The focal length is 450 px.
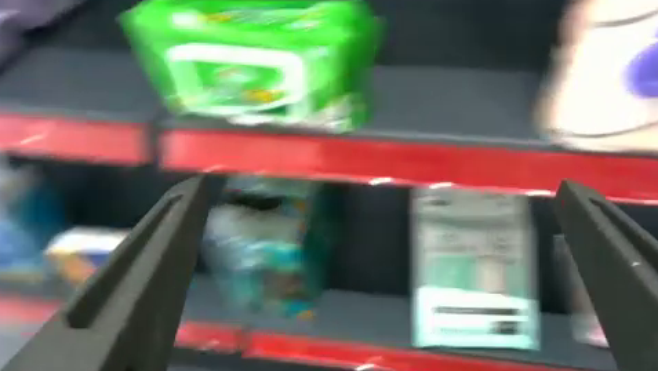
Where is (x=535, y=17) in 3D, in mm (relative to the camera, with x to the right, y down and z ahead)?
(268, -217, 593)

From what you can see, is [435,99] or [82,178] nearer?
[435,99]

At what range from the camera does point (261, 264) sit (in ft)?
2.21

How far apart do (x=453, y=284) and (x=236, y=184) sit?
0.36m

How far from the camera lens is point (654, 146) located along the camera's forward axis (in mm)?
362

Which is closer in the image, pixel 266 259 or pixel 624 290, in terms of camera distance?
pixel 624 290

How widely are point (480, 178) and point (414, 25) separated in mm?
281

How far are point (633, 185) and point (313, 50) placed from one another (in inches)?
11.45

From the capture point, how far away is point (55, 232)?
94.6 cm

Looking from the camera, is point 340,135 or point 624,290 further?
point 340,135

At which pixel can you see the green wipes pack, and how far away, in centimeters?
(248, 61), 38.6 centimeters

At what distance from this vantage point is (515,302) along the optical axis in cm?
67.4

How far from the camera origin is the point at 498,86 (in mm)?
474

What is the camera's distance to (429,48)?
0.55 m

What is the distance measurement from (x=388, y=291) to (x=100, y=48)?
1.865 feet

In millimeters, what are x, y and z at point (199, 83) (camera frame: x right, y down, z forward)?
(-116, -90, 421)

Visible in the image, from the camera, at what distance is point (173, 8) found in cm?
40.4

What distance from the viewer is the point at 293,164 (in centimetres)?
44.5
